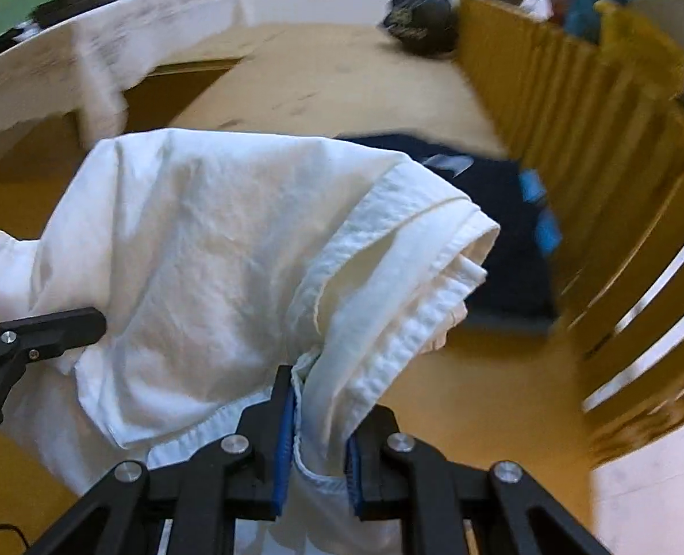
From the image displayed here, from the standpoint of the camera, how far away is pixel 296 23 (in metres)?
1.38

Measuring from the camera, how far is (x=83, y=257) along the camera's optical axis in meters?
0.13

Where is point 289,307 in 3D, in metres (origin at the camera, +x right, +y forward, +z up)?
(-0.020, 0.134, -0.012)

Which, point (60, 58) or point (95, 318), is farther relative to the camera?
point (60, 58)

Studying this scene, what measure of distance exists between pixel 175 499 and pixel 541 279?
0.41 m

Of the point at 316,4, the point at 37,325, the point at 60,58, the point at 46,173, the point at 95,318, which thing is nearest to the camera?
the point at 37,325

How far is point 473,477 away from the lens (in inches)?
2.88

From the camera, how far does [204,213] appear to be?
144 mm

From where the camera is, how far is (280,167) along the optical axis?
14.5cm

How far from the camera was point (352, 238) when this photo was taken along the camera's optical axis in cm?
12.5

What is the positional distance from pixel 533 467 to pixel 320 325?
30.4 centimetres

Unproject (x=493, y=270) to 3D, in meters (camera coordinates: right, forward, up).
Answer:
(0.168, 0.367, 0.009)

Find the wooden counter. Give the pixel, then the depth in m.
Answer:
[316,73], 0.853 m

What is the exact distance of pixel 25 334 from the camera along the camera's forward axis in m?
0.09

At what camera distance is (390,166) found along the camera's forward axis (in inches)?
5.48

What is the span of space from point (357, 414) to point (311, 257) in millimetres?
66

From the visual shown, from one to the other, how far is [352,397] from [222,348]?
74 millimetres

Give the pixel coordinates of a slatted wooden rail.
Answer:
[632, 222]

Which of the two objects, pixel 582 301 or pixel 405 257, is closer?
pixel 405 257
